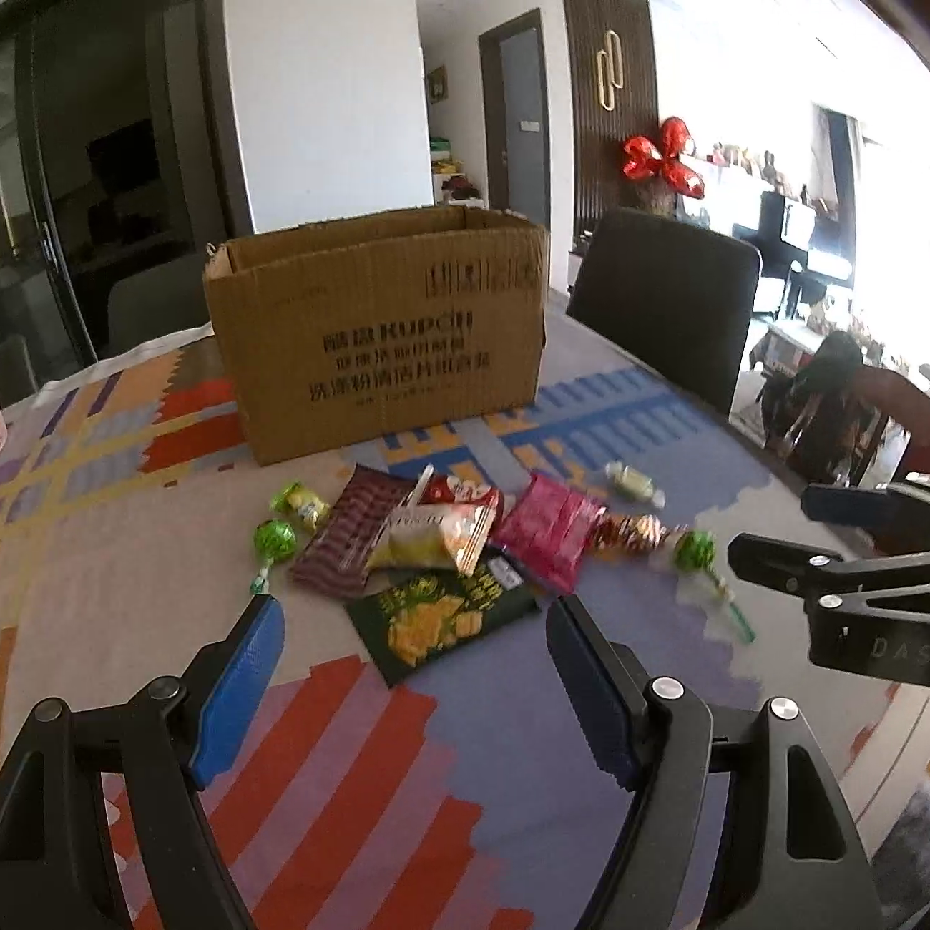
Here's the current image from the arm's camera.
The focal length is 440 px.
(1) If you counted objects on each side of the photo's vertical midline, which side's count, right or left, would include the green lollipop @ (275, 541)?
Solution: left
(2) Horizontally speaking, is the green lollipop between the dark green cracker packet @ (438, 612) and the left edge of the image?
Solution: yes
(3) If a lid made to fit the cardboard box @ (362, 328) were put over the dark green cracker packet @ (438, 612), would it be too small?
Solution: no
